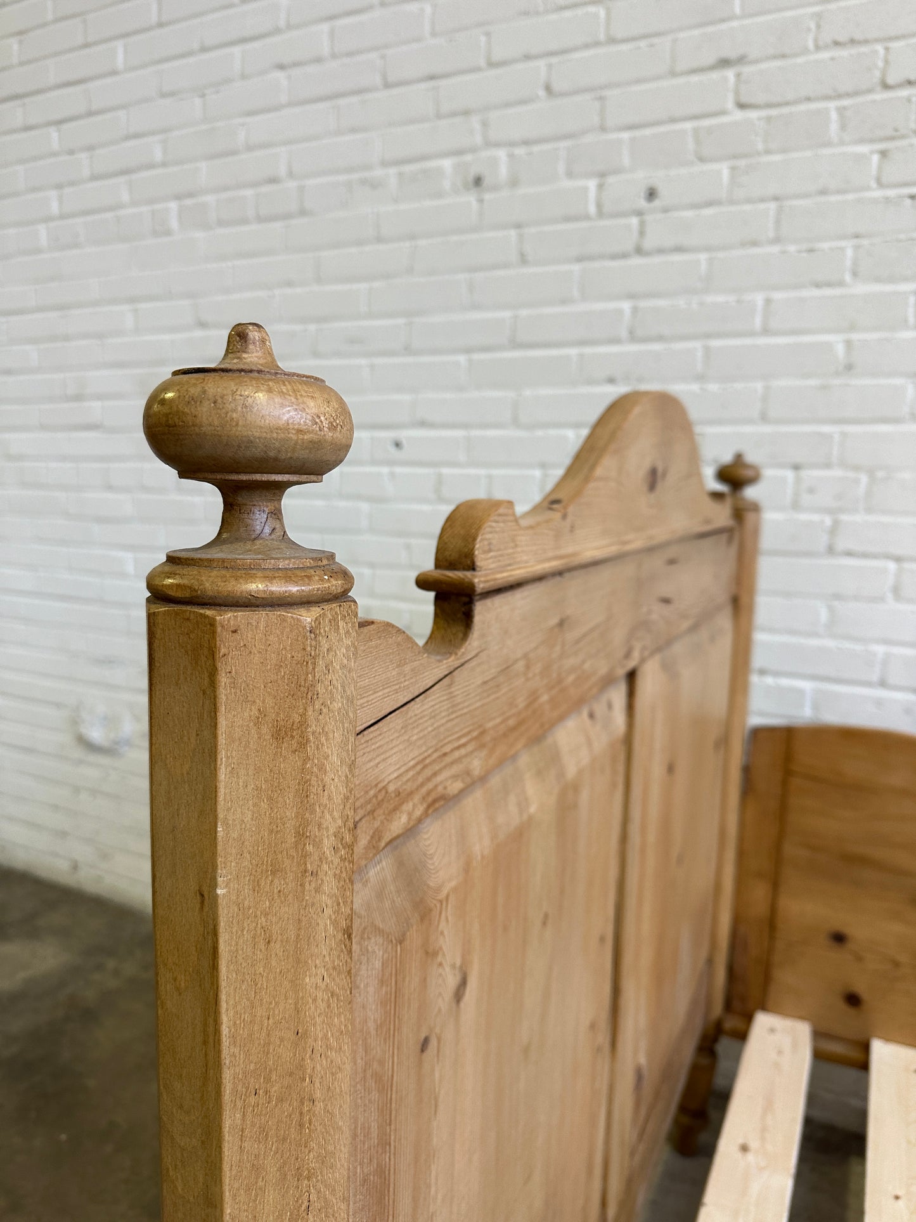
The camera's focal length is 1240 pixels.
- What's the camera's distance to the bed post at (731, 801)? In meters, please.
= 1.82
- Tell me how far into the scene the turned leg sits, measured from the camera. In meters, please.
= 1.84
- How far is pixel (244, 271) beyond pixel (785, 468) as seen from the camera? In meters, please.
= 0.44
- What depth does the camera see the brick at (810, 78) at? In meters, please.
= 1.72
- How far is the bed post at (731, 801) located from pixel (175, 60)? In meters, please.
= 1.64
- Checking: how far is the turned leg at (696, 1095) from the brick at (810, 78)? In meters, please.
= 1.46
